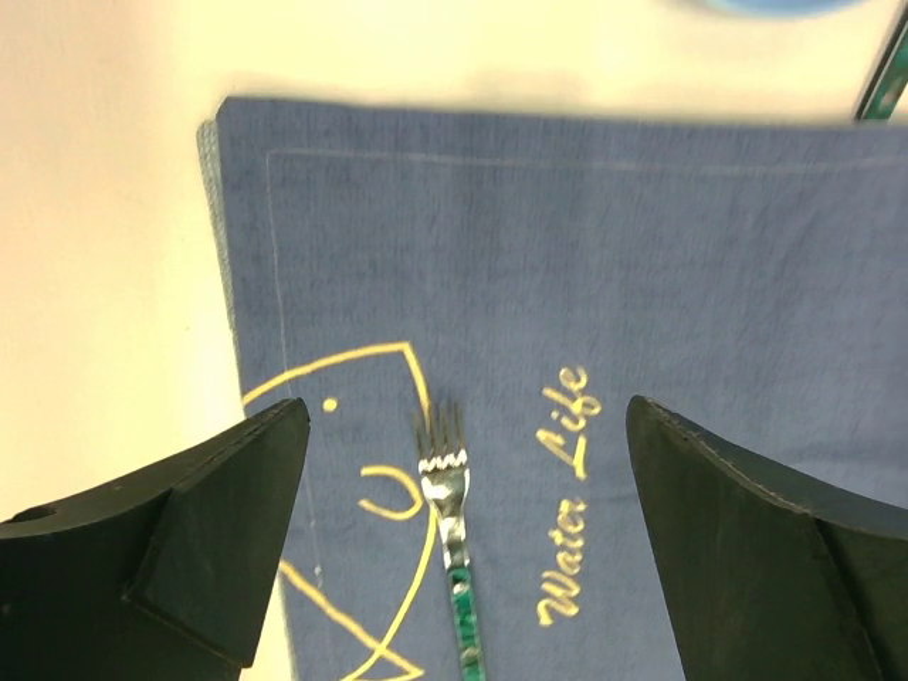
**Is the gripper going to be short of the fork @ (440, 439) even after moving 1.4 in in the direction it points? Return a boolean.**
True

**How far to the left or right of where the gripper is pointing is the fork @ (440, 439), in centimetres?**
Left 1.2 cm

